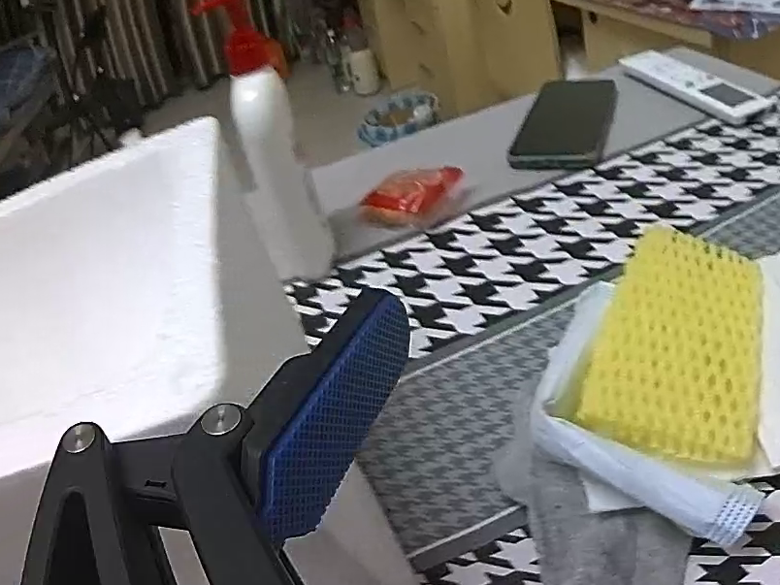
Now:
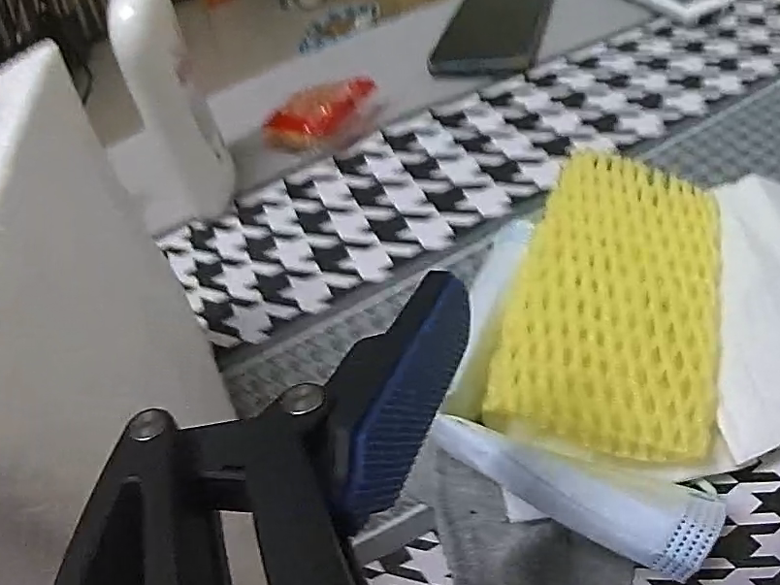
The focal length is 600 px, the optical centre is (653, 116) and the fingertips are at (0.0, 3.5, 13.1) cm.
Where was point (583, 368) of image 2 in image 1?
[654, 388]
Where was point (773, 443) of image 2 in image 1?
out of view
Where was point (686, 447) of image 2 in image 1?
[733, 448]
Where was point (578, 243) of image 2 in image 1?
[651, 297]
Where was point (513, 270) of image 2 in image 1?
[600, 316]
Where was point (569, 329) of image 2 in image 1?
[645, 359]
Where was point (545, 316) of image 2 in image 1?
[626, 349]
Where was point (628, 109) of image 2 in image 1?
[684, 197]
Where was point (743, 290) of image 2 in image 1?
out of view
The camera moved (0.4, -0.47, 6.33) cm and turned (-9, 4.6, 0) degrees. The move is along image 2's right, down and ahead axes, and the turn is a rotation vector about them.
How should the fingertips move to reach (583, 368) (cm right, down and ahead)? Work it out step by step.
Same point in image 1: (654, 388)
Lens distortion: too large to triangulate
Depth ≈ 16.9 cm
Right of the camera ≈ -2.1 cm
Down from the camera ≈ 7.6 cm
Offset = (right, down, depth) - fingertips = (-2.1, 7.6, 16.9) - (0.0, 3.5, 13.1) = (-2.1, 4.1, 3.8) cm
Is that point where the fingertips would close? no
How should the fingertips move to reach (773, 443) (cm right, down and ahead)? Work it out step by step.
Same point in image 1: out of view, so can't triangulate
Depth ≈ 17.3 cm
Right of the camera ≈ 3.9 cm
Down from the camera ≈ 10.7 cm
Offset = (right, down, depth) - fingertips = (3.9, 10.7, 17.3) - (0.0, 3.5, 13.1) = (3.9, 7.2, 4.2) cm
Is that point where the fingertips would close? no
